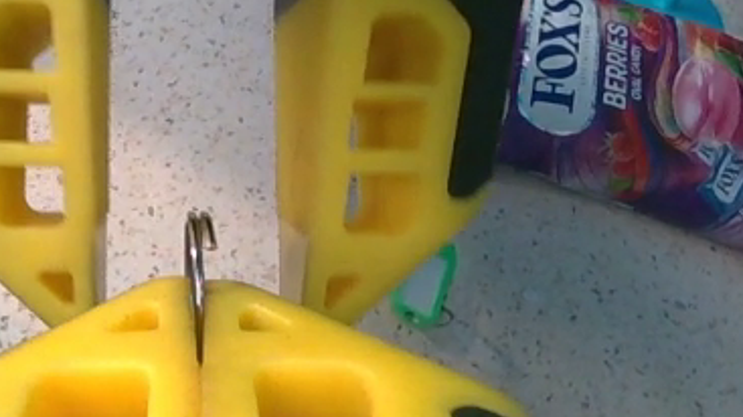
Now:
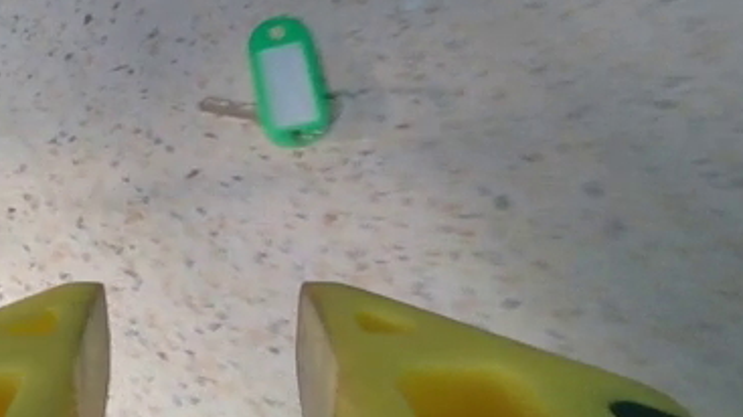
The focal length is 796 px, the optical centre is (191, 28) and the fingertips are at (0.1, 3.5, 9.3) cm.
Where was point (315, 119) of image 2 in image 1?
[427, 315]
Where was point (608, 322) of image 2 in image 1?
out of view
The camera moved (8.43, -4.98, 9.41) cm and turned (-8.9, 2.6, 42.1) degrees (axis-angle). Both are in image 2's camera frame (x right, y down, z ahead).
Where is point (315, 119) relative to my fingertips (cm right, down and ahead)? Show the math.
In image 1: (427, 315)
Lens distortion: small
With the camera's turn undone = (427, 315) rotated by (8.9, -2.6, -42.1) degrees = (469, -18)
Parallax in x = 469 - 315 = 154 px
Pixels from centre = 469 - 191 = 278 px
Depth = (focal length * move right - pixels from centre * move ahead) / parallax = (796 * 8.43 - 278 * 9.41) / 154 = (6710.28 - 2615.98) / 154 = 4094.3 / 154 = 26.6 cm
Right of the camera = (x - centre x) * depth / focal length = (315 - 191) * 26.6 / 796 = 4.1 cm
Down from the camera = (y - centre y) * depth / focal length = (119 - 28) * 26.6 / 796 = 3.0 cm
Offset = (right, down, depth) - fingertips = (4.1, 3.0, 26.6) - (0.1, 3.5, 9.3) = (4.0, -0.5, 17.3) cm
If I closed now, would that point be between the fingertips? no
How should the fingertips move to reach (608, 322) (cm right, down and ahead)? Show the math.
In image 1: out of view, so can't triangulate
Depth ~ 22.0 cm
Right of the camera ~ 11.7 cm
Down from the camera ~ 8.3 cm
Offset = (right, down, depth) - fingertips = (11.7, 8.3, 22.0) - (0.1, 3.5, 9.3) = (11.6, 4.8, 12.7) cm
If I closed now, would that point be between the fingertips? no
